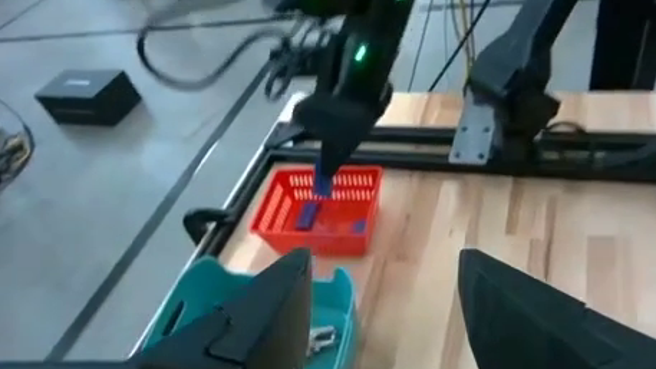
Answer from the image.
How far forward of the tool tip is the red basket @ (336, 237), along the tool axis? (in mm)
Answer:
Roughly 402 mm.
Does the red basket @ (336, 237) lie left or right of the jaws?
Answer:
Left.
